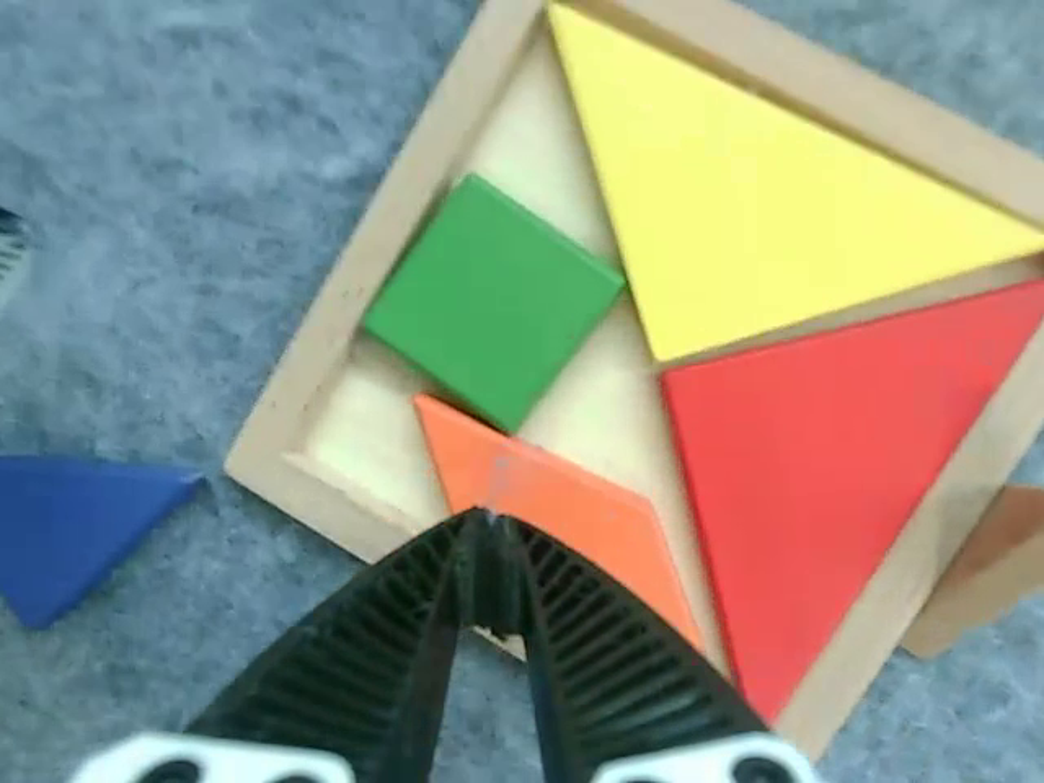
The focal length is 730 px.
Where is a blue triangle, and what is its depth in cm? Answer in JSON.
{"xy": [72, 522], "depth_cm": 14.4}
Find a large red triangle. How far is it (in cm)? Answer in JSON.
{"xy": [816, 473], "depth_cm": 12.7}
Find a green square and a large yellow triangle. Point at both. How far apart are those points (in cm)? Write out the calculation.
Green square: pixel (490, 299), depth ≈ 13.2 cm
Large yellow triangle: pixel (751, 196), depth ≈ 12.7 cm
Offset across the image ≈ 4.8 cm
Depth offset = 13.2 − 12.7 = 0.5 cm
Straight-line distance = √(offset across the image² + depth offset²) = √(4.8² + 0.5²) = 4.8 cm
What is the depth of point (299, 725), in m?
0.079
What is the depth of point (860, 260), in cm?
12.5
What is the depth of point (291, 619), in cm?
14.9
